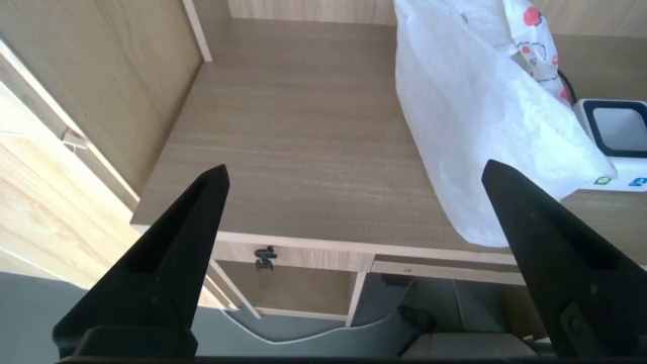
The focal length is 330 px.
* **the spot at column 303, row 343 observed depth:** 100 cm
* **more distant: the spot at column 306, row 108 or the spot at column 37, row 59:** the spot at column 306, row 108
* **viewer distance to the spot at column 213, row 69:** 59 cm
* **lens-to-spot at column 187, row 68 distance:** 56 cm
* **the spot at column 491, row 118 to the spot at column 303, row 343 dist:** 89 cm
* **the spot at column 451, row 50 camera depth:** 33 cm
